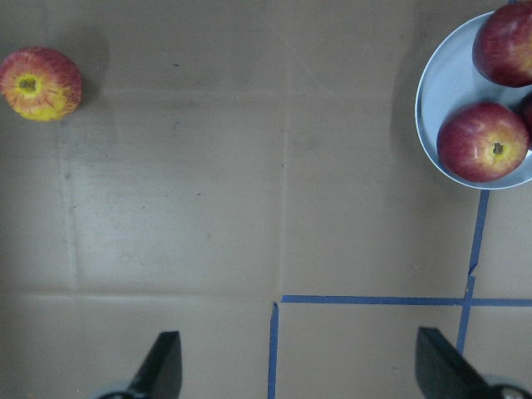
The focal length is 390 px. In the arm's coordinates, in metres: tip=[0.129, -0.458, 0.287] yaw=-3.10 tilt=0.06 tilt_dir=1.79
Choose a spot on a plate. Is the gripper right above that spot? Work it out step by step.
Plate: pixel (451, 83)
Going straight down, the gripper lands at: (277, 210)
Offset right in the image ≈ 0.187 m
Offset up in the image ≈ 0.136 m
Image right, in the arm's axes = (cos(yaw), sin(yaw)) = (cos(-3.10), sin(-3.10)) = (-0.999, -0.042)
Image up, in the arm's axes = (-sin(yaw), cos(yaw)) = (0.042, -0.999)
Move = offset right * image right + offset up * image up = 0.187 * (-0.999, -0.042) + 0.136 * (0.042, -0.999) = (-0.181, -0.144) m
Target = tip + move = (0.129, -0.458) + (-0.181, -0.144) = (-0.052, -0.602) m
Length of the move = sqrt((-0.181)^2 + (-0.144)^2) = 0.231 m
Lined up (within 0.02 m)? 0.231 >= 0.02, so no
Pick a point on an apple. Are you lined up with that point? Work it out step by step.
Apple: pixel (39, 78)
Going straight down, the gripper lands at: (277, 210)
Offset right in the image ≈ -0.218 m
Offset up in the image ≈ 0.141 m
Image right, in the arm's axes = (cos(yaw), sin(yaw)) = (cos(-3.10), sin(-3.10)) = (-0.999, -0.042)
Image up, in the arm's axes = (-sin(yaw), cos(yaw)) = (0.042, -0.999)
Move = offset right * image right + offset up * image up = -0.218 * (-0.999, -0.042) + 0.141 * (0.042, -0.999) = (0.224, -0.132) m
Target = tip + move = (0.129, -0.458) + (0.224, -0.132) = (0.353, -0.590) m
Length of the move = sqrt(0.224^2 + (-0.132)^2) = 0.260 m
Lined up (within 0.02 m)? 0.260 >= 0.02, so no
